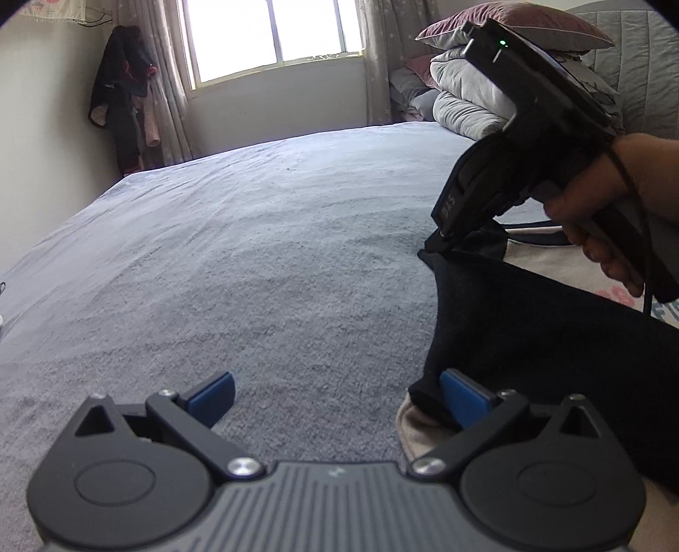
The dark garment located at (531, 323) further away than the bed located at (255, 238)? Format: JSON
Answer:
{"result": false}
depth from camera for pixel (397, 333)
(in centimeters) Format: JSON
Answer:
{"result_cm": 18.8}
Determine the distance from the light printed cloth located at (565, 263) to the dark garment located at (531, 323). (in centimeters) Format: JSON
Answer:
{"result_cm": 10.3}
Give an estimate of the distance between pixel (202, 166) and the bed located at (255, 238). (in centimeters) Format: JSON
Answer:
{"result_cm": 87.6}
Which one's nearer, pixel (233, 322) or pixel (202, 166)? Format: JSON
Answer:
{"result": "pixel (233, 322)"}
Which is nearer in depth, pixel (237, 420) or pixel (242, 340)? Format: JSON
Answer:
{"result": "pixel (237, 420)"}
